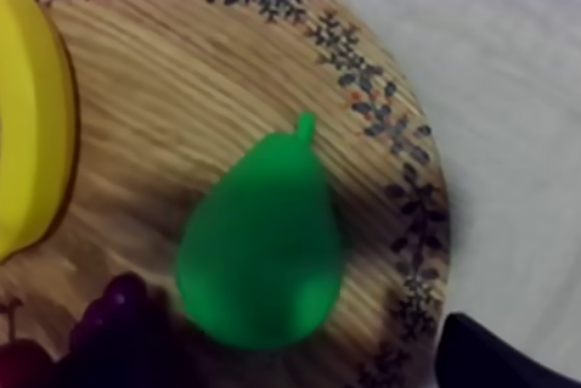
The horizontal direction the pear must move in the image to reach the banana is left.
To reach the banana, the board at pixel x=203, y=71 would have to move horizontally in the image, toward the left.
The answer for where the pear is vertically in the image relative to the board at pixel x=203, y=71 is down.
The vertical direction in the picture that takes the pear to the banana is up.
